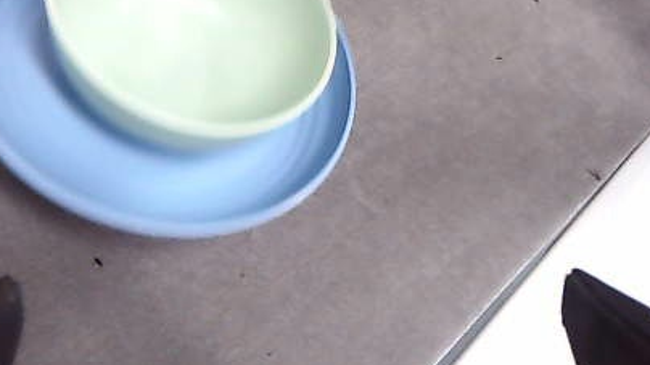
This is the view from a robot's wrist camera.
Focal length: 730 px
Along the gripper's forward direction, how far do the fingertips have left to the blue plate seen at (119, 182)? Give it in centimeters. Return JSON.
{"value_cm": 23}
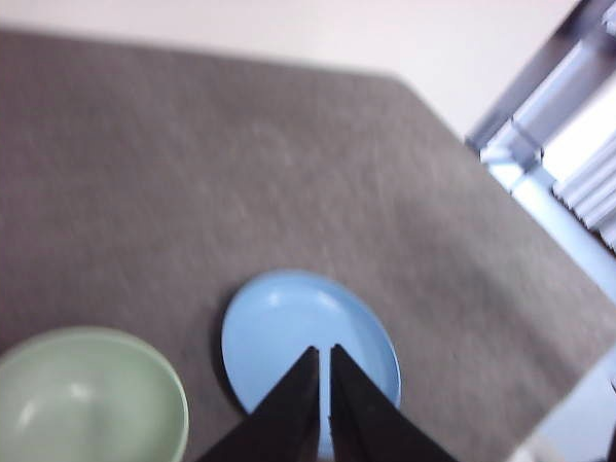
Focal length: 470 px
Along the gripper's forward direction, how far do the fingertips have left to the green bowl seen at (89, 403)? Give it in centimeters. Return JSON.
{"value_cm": 20}
